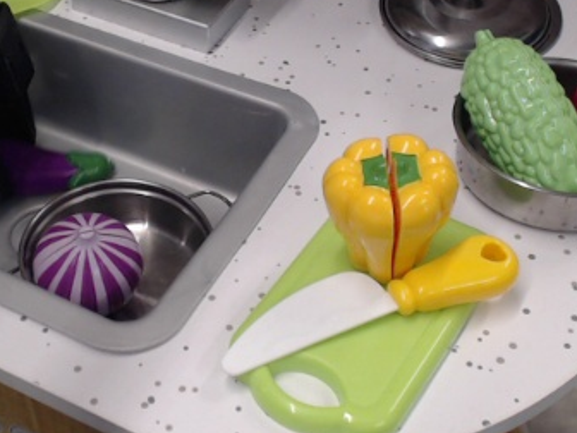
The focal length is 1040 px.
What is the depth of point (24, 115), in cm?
59.6
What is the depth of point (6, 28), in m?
0.52
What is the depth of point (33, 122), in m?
0.61
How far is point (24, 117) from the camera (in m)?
0.60
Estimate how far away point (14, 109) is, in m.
0.59
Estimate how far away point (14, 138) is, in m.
0.61
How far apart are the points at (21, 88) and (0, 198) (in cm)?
6.6
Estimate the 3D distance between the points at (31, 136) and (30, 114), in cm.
1.4
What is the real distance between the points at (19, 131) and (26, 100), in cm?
2.1
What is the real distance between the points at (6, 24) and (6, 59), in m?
0.02
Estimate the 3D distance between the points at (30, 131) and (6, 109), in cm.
1.9
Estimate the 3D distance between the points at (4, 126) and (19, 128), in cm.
0.9
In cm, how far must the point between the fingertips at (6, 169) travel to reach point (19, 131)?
2.4
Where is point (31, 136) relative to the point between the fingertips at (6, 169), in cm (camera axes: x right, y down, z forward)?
1.3, -1.9, 0.8
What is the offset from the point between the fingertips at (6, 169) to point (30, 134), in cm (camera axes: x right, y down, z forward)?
1.3, -2.0, 0.7
